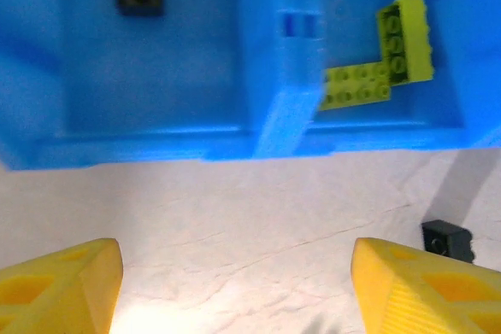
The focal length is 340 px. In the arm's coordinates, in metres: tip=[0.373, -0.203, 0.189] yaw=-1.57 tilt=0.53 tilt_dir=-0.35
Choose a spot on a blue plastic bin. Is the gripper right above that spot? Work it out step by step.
Blue plastic bin: at (76, 84)
Where the gripper would land: (192, 185)
Gap right in the image ≈ -0.083 m
Gap up in the image ≈ 0.076 m
Image right, in the arm's axes = (cos(yaw), sin(yaw)) = (cos(-1.57), sin(-1.57)) = (0.001, -1.000)
Image up, in the arm's axes = (-sin(yaw), cos(yaw)) = (1.000, 0.001)
Move = gap right × image right + gap up × image up = -0.083 × (0.001, -1.000) + 0.076 × (1.000, 0.001) = (0.076, 0.083) m
Target = tip + move = (0.373, -0.203) + (0.076, 0.083) = (0.449, -0.120) m
Length of the move = √(0.076² + 0.083²) = 0.113 m
Lined up (within 0.02 m)? 0.113 ≥ 0.02, so no
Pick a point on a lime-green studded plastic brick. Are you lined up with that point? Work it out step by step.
Lime-green studded plastic brick: at (406, 49)
Where the gripper would land: (192, 185)
Gap right in the image ≈ 0.157 m
Gap up in the image ≈ 0.100 m
Image right, in the arm's axes = (cos(yaw), sin(yaw)) = (cos(-1.57), sin(-1.57)) = (0.001, -1.000)
Image up, in the arm's axes = (-sin(yaw), cos(yaw)) = (1.000, 0.001)
Move = gap right × image right + gap up × image up = 0.157 × (0.001, -1.000) + 0.100 × (1.000, 0.001) = (0.100, -0.157) m
Target = tip + move = (0.373, -0.203) + (0.100, -0.157) = (0.473, -0.360) m
Length of the move = √(0.100² + (-0.157)²) = 0.186 m
Lined up (within 0.02 m)? 0.186 ≥ 0.02, so no
